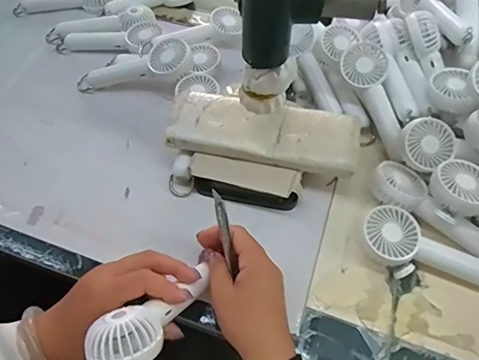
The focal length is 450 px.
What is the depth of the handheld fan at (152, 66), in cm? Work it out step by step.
Endpoints: (80, 91), (187, 44)
True size: about 16.0 cm
Size in pixels = sqrt((187 - 80)^2 + (91 - 44)^2) = 117 px
Distance from the camera = focal length * true size / size in pixels = 450 * 16.0 / 117 = 61.5 cm
